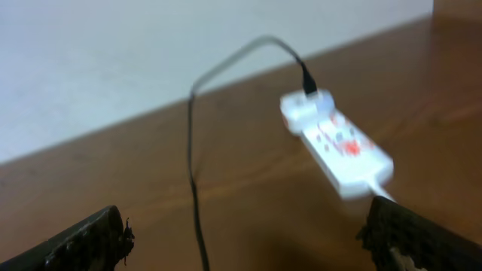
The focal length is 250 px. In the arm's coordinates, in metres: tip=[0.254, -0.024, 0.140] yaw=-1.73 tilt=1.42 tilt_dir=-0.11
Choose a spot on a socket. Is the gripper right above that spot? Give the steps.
Socket: pixel (335, 143)
Going straight down, the gripper lands: below the picture
Gap right in the picture ≈ 0.084 m
Gap up in the picture ≈ 0.182 m
Picture right, in the arm's axes = (cos(yaw), sin(yaw)) = (cos(-1.73), sin(-1.73)) = (-0.159, -0.987)
Picture up, in the arm's axes = (-sin(yaw), cos(yaw)) = (0.987, -0.159)
Move = gap right × picture right + gap up × picture up = 0.084 × (-0.159, -0.987) + 0.182 × (0.987, -0.159) = (0.166, -0.112) m
Target = tip + move = (0.254, -0.024) + (0.166, -0.112) = (0.420, -0.136) m
Distance to move = √(0.166² + (-0.112)²) = 0.200 m
Lined up (within 0.02 m)? 0.200 ≥ 0.02, so no
